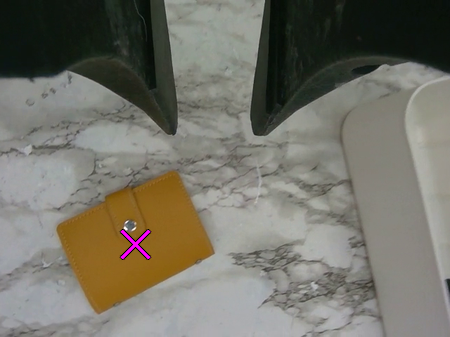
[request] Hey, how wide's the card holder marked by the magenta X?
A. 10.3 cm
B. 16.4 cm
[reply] A
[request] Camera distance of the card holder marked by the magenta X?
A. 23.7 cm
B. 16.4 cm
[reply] A
